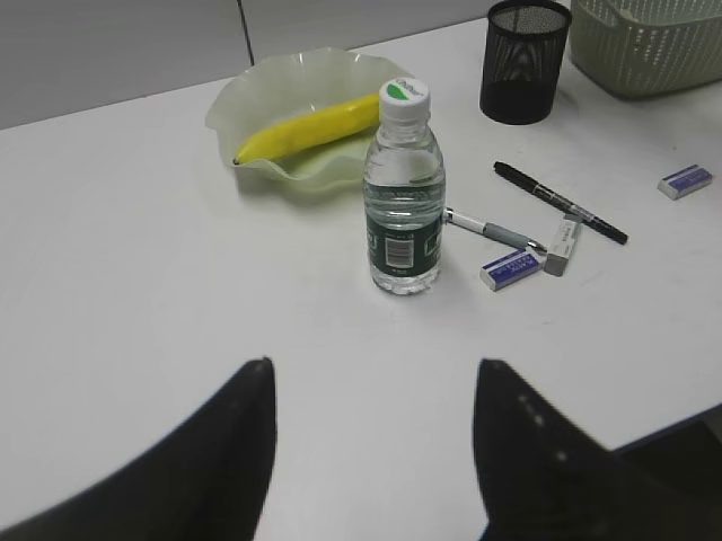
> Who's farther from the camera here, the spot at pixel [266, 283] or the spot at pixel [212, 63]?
the spot at pixel [212, 63]
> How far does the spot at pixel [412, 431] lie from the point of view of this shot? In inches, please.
14.6 inches
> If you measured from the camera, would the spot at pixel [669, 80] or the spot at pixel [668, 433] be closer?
the spot at pixel [668, 433]
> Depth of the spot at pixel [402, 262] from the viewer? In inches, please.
16.3 inches
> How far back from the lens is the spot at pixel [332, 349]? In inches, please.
16.4 inches
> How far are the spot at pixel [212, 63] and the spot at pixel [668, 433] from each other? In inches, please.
23.7 inches
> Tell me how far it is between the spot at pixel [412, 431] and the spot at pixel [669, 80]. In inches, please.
18.5 inches
